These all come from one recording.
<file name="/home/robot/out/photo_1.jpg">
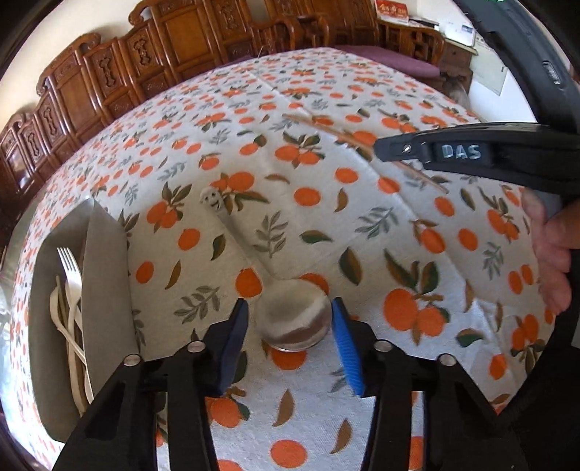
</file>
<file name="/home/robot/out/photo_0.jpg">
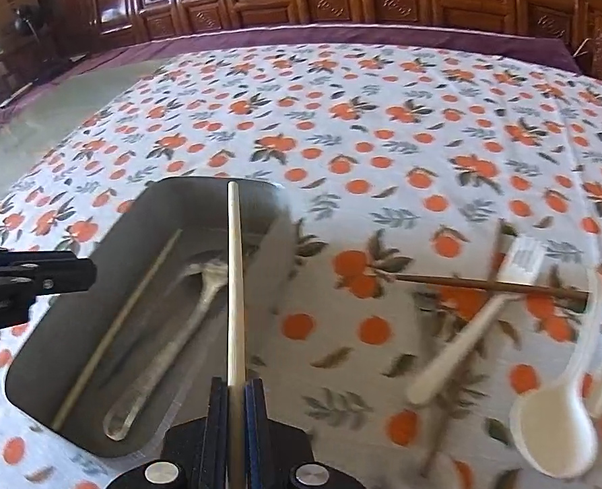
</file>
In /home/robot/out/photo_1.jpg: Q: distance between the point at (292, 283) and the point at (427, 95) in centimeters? 39.4 cm
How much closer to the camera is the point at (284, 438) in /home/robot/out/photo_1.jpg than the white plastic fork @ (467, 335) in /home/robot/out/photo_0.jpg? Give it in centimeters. 14.5 cm
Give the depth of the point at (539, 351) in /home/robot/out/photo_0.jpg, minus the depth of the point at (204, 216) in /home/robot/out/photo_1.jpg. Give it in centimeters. 4.6 cm
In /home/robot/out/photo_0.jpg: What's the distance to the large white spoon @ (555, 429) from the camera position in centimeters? 17.8 cm
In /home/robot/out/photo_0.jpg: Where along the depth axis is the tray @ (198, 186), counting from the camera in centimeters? 31.3 cm
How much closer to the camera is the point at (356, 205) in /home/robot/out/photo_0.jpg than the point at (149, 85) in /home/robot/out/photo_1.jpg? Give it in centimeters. 46.7 cm
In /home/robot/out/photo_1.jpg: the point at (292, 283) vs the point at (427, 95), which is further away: the point at (427, 95)
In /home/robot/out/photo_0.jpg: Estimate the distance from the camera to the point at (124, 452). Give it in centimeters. 20.7 cm
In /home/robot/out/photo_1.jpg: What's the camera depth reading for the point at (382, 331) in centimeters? 11.6 cm
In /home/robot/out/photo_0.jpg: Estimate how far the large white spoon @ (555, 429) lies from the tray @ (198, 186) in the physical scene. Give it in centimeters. 29.4 cm
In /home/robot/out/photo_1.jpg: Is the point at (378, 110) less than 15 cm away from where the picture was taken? no
